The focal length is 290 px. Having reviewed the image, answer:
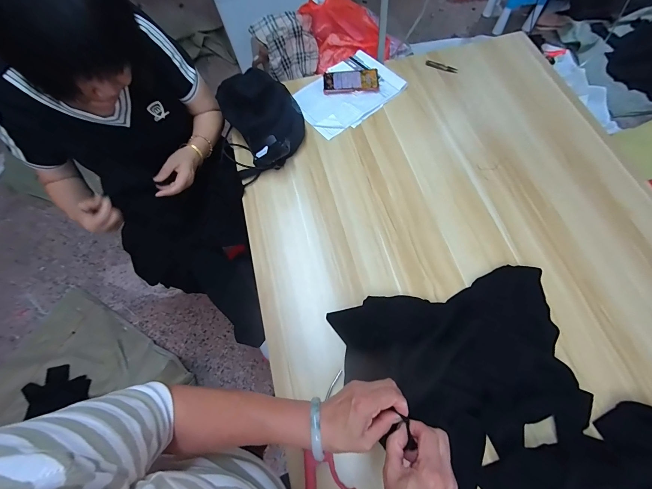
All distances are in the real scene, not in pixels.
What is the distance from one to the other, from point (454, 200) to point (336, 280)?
1.187 ft

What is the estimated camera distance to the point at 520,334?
1.735ft

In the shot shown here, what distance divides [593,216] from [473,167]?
301 millimetres

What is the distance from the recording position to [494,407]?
0.481m

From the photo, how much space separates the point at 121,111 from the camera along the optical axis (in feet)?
2.157

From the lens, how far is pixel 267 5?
1566 millimetres

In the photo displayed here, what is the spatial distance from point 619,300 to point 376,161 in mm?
621

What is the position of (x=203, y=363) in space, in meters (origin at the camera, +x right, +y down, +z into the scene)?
(-0.547, 0.532, 1.306)

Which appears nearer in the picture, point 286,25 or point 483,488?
point 483,488

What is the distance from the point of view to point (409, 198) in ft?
2.425

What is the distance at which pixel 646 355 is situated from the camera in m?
0.587

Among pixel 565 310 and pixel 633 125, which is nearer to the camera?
pixel 565 310

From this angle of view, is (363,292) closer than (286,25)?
Yes

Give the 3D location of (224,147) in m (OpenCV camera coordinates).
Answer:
(-0.285, -0.273, 0.822)

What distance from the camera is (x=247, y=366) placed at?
1287 millimetres

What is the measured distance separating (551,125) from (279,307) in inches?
35.26

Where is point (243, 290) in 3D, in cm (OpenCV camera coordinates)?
(-25.7, 14.3, 91.0)

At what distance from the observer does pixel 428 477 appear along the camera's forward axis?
1.014 feet

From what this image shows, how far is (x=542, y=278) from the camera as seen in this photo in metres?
0.643

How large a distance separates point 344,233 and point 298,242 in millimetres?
115

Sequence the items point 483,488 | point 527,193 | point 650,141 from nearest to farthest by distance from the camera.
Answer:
point 483,488 → point 527,193 → point 650,141

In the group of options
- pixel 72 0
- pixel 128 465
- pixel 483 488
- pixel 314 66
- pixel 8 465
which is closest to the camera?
pixel 8 465

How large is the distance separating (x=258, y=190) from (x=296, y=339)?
1.273 ft
